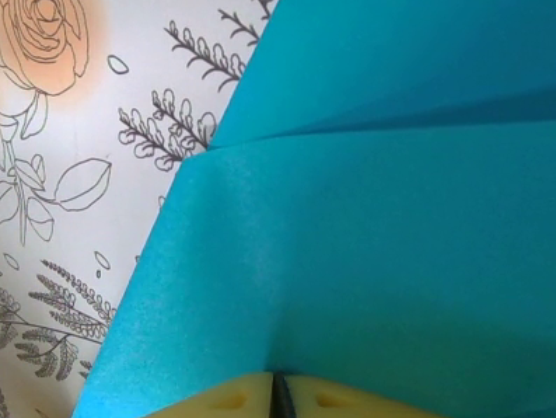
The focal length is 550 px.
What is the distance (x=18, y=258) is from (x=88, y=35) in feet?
0.203

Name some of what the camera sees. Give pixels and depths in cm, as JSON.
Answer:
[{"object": "paper", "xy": [457, 201], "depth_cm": 6.4}]

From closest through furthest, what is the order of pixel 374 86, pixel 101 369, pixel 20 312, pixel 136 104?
1. pixel 374 86
2. pixel 136 104
3. pixel 101 369
4. pixel 20 312

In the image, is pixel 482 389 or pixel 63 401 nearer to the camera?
pixel 482 389

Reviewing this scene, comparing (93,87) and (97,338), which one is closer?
(93,87)

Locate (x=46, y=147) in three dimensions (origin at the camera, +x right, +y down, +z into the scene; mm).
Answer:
(-45, -12, 106)

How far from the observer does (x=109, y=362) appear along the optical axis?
0.368ft

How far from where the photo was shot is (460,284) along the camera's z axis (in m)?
0.067

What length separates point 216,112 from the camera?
0.264 ft

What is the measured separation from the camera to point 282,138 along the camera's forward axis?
74 mm

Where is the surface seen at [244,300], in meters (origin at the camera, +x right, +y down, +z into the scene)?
(-0.005, 0.014, 0.087)

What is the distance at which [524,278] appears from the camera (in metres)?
0.063

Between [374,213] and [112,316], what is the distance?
6.7 centimetres

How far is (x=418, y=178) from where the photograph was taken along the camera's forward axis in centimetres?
6.6

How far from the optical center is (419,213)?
2.63 inches

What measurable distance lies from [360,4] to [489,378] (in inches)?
1.91

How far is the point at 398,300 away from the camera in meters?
0.072
